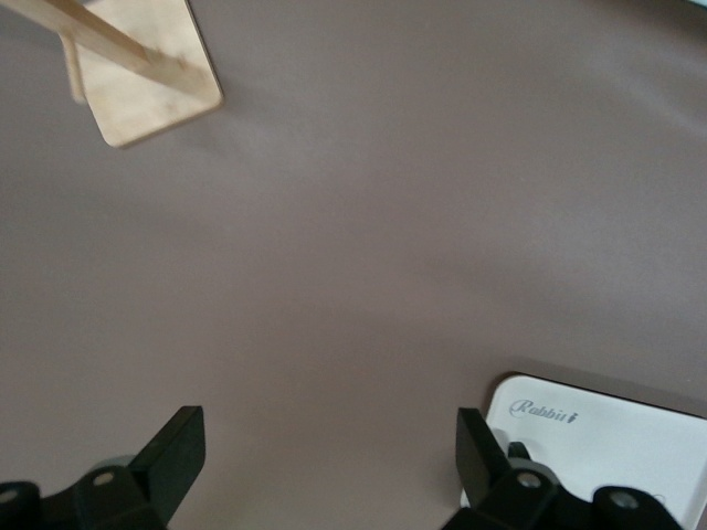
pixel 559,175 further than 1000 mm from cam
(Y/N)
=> N.
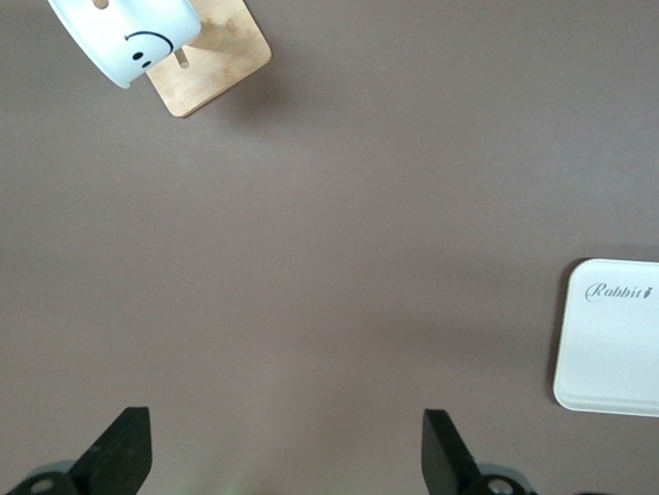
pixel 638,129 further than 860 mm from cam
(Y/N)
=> N.
